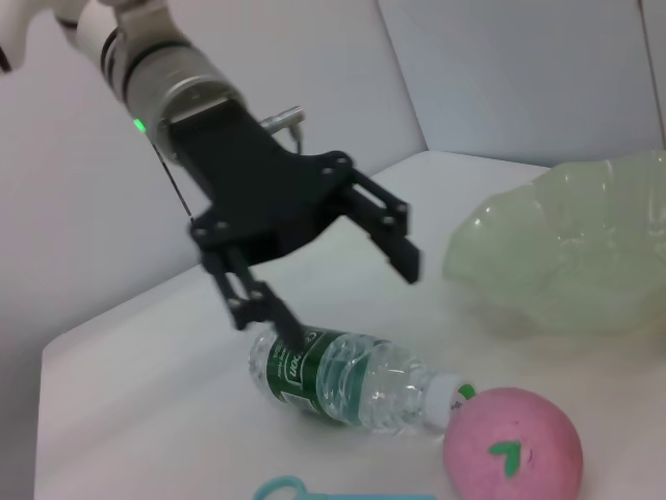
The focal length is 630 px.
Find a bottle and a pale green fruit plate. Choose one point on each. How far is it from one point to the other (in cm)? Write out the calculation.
Bottle: at (359, 380), depth ≈ 40.2 cm
Pale green fruit plate: at (565, 249), depth ≈ 52.8 cm
Gap across the image ≈ 19.5 cm
Depth gap = 52.8 − 40.2 = 12.6 cm
Distance = √(gap across the image² + depth gap²) = √(19.5² + 12.6²) = 23.2 cm
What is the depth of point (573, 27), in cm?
60.2
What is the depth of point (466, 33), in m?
0.742
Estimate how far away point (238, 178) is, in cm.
32.5
